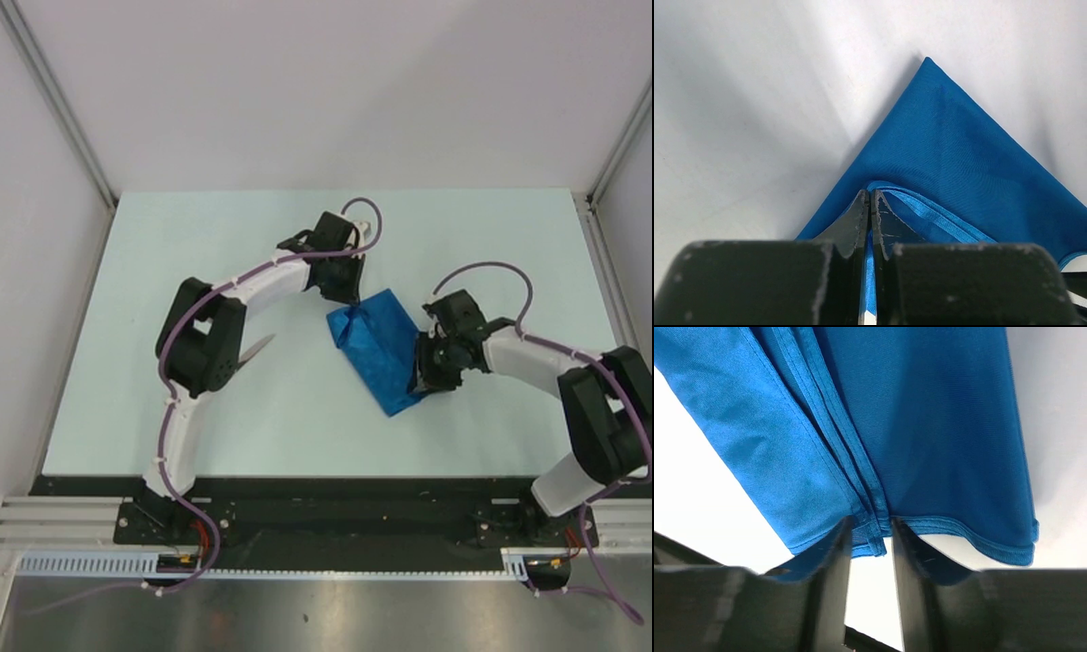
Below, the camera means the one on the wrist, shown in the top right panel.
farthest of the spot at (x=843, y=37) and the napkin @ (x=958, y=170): the napkin @ (x=958, y=170)
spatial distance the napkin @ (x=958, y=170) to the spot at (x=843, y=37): 0.12 m
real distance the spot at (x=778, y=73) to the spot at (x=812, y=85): 0.02 m
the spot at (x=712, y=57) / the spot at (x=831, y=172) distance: 0.09 m
